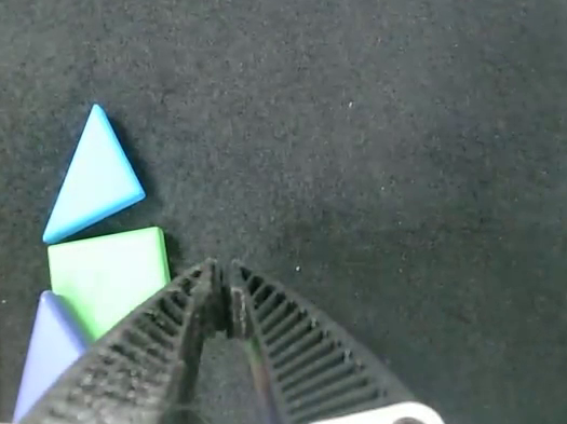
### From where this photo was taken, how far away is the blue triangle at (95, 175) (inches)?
6.2

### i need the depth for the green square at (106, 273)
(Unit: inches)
6.0

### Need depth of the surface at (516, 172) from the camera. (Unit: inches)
6.7

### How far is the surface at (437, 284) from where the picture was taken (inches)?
6.5

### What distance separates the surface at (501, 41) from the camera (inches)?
7.0

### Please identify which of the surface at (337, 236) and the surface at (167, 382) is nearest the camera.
surface at (167, 382)

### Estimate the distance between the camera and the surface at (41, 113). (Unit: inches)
6.7

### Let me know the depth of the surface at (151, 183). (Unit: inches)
6.6

